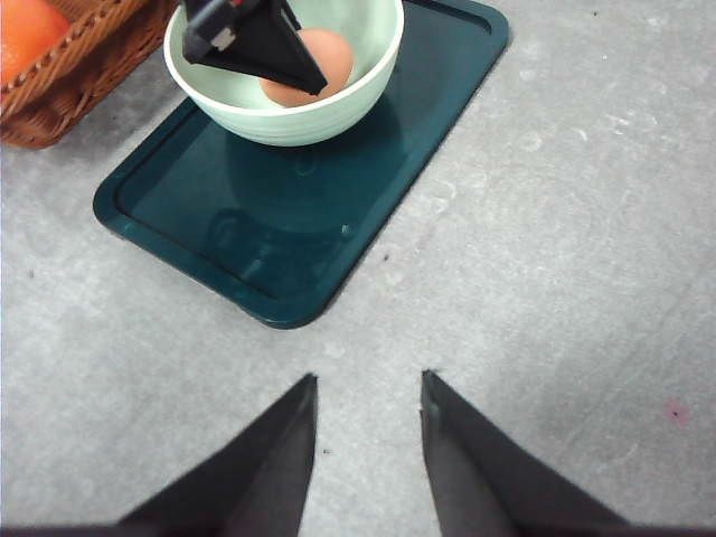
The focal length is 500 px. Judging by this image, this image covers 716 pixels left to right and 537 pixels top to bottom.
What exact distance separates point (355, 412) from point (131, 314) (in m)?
0.14

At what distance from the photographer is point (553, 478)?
3.06 inches

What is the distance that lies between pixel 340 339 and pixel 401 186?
3.82 inches

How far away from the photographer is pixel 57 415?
0.837ft

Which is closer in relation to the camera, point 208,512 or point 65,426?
point 208,512

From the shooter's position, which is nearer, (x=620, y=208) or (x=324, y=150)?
(x=620, y=208)

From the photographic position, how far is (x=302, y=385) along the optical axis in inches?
4.57

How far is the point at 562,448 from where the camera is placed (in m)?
0.23

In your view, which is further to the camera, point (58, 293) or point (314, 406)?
point (58, 293)

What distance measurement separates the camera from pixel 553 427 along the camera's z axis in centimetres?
23.7

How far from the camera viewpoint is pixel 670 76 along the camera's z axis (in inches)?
12.89

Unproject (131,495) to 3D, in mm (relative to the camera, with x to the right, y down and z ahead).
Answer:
(-110, 106, 236)

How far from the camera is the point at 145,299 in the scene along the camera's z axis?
0.28 meters

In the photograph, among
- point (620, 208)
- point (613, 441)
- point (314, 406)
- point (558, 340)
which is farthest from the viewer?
point (620, 208)

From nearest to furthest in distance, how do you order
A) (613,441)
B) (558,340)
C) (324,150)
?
1. (613,441)
2. (558,340)
3. (324,150)

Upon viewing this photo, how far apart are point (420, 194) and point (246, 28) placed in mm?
127

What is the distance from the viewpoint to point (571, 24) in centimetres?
35.5

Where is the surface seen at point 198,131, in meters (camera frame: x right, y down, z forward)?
(-0.110, -0.088, 0.331)

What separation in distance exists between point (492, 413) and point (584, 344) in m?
0.06

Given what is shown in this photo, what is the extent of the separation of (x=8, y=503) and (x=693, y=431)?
32.0 centimetres

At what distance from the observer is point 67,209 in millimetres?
313

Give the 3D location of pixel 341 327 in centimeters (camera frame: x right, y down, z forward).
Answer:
(-1.4, 3.2, 26.6)

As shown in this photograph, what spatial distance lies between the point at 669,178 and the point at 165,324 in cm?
29.5
